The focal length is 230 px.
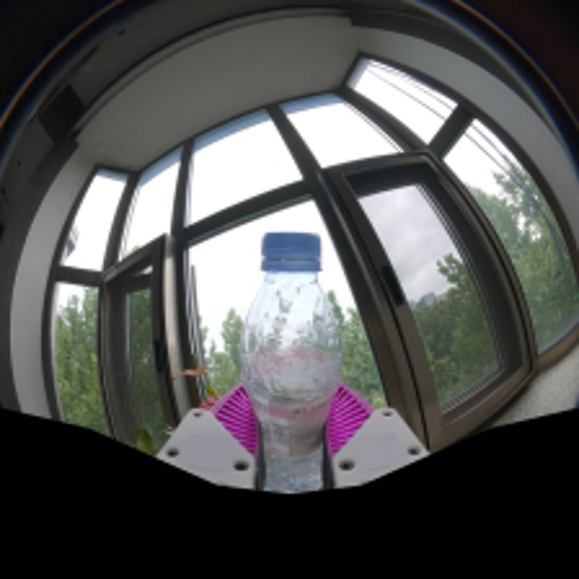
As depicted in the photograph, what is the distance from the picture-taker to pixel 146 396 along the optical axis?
2.424 ft

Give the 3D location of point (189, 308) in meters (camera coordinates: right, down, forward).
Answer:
(-0.408, 0.082, 0.861)

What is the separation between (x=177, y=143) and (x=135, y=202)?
0.629m

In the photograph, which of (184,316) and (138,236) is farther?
(138,236)

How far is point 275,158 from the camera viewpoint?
3.596 feet

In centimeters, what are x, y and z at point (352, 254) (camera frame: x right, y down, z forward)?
(21.9, -11.9, 76.3)

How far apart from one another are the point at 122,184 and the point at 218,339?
1.736 m

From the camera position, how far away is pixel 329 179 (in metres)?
0.796

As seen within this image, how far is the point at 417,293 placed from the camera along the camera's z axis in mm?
676

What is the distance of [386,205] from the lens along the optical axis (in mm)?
807

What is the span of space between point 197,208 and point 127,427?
121.5cm

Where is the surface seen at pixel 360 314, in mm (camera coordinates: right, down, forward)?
(226, 81, 698)

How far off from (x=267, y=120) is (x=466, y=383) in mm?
1882

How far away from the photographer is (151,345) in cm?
81.2

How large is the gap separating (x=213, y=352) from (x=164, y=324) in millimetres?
216

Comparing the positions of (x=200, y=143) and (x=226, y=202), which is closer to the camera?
(x=226, y=202)

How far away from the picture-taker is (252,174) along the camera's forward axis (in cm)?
109.0

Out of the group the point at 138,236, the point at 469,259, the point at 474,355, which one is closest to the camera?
the point at 474,355

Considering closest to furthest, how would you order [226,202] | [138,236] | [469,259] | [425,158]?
[469,259]
[425,158]
[226,202]
[138,236]

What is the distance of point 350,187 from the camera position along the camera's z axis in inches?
29.72

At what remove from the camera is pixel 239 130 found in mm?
1312

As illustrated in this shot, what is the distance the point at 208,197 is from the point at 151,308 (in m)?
0.674

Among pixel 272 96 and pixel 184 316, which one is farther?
pixel 272 96
